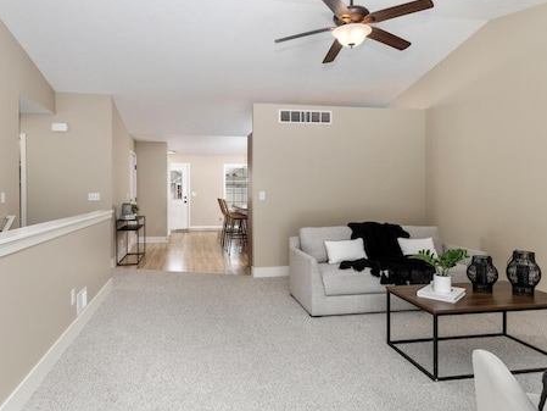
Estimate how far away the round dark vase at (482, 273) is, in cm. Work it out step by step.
Edge pixels: (482, 254), (482, 292)
Physical span: about 28.3 cm
Span in the image = 292 - 254 = 38 px
Focal length: about 380 px
Distance = focal length * physical span / span in the image = 380 * 28.3 / 38 = 283.0 cm
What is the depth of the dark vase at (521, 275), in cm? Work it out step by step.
Edge pixels: (523, 250), (523, 295)
Physical span: about 32.0 cm
Span in the image = 295 - 250 = 45 px
Distance = focal length * physical span / span in the image = 380 * 32.0 / 45 = 270.2 cm
